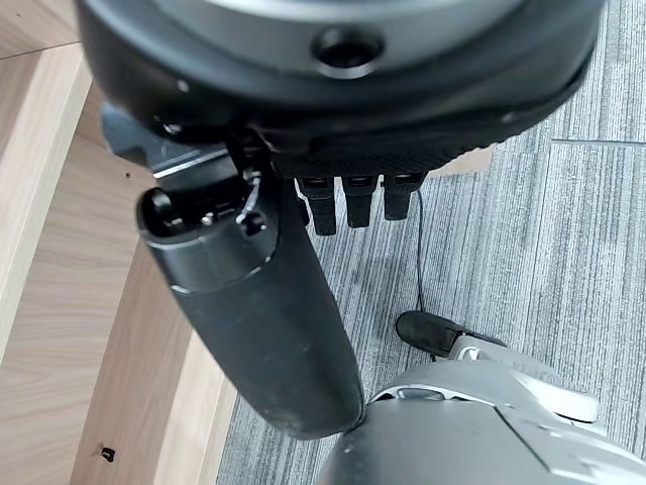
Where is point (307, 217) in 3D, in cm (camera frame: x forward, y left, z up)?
(10.4, 0.5, 1.2)

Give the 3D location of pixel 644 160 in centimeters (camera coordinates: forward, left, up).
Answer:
(50.1, -53.8, 15.4)

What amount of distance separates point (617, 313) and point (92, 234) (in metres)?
0.96

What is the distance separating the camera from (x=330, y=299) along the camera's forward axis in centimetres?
8.6

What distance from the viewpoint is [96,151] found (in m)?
0.61

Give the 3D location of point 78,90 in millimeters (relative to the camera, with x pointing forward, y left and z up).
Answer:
(318, 253, 169)

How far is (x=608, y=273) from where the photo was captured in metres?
0.49

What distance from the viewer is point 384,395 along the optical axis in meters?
0.15

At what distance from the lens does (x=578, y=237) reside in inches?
20.28

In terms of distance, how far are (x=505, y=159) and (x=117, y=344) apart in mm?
897

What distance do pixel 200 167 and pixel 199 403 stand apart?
66.2 cm

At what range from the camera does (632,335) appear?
469 mm

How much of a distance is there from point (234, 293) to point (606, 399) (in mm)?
647

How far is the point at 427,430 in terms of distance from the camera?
0.12 metres

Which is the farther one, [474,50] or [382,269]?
[382,269]

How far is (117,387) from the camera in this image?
2.200ft

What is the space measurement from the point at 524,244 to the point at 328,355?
57.8 cm

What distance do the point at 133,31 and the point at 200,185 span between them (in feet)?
0.09

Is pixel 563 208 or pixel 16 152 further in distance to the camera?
pixel 563 208

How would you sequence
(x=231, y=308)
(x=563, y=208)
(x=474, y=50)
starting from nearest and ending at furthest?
(x=474, y=50) → (x=231, y=308) → (x=563, y=208)

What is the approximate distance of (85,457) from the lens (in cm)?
66.9

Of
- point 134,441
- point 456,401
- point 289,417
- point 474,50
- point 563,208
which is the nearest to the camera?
point 474,50
